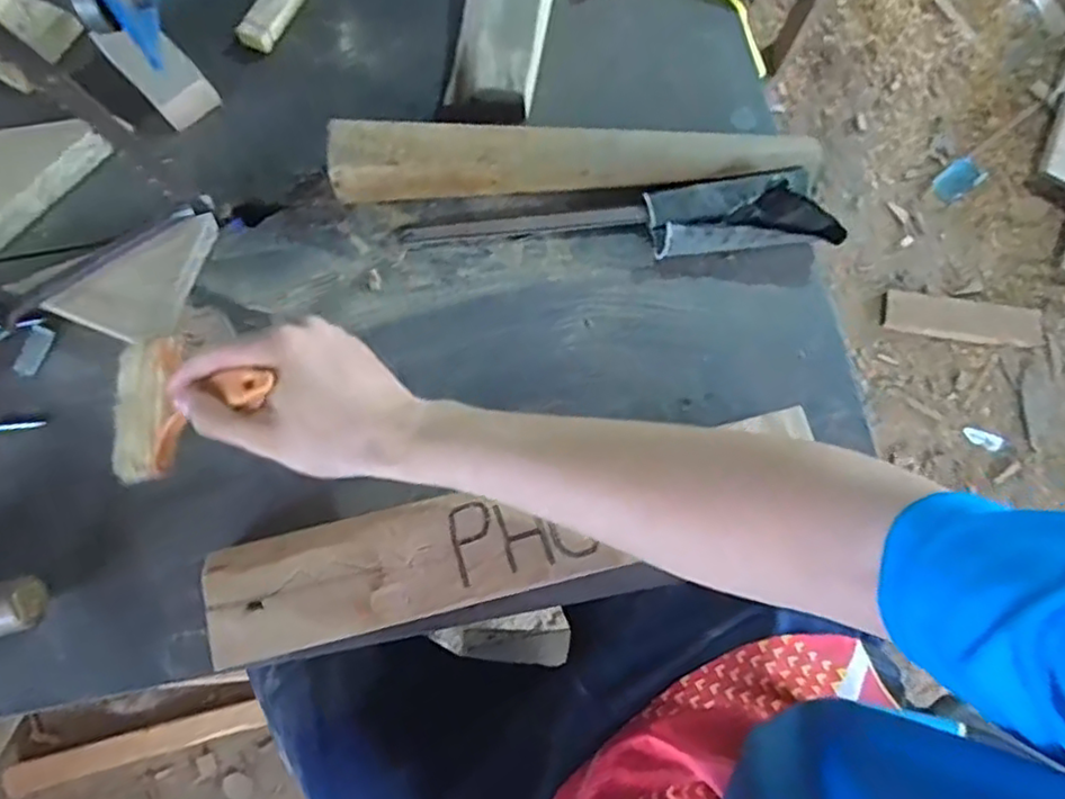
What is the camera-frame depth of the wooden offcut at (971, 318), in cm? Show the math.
Opposite edges: (882, 310), (1043, 332)
Actual span across the line of sight ≈ 31.2 cm
Span in the image = √((1043 - 882)² + (332 - 310)²) = 162 px
Focal length ≈ 700 px
Distance from the camera = focal length · actual span / span in the image = 700 · 31.2 / 162 = 134.8 cm
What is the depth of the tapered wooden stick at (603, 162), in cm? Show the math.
Opposite edges: (327, 162), (822, 162)
Actual span across the line of sight ≈ 36.5 cm
Span in the image = 822 - 327 = 495 px
Distance from the camera = focal length · actual span / span in the image = 700 · 36.5 / 495 = 51.6 cm
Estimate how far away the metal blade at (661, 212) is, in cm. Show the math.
Opposite edges: (403, 243), (817, 203)
Actual span across the line of sight ≈ 30.7 cm
Span in the image = √((817 - 403)² + (243 - 203)²) = 416 px
Distance from the camera = focal length · actual span / span in the image = 700 · 30.7 / 416 = 51.7 cm
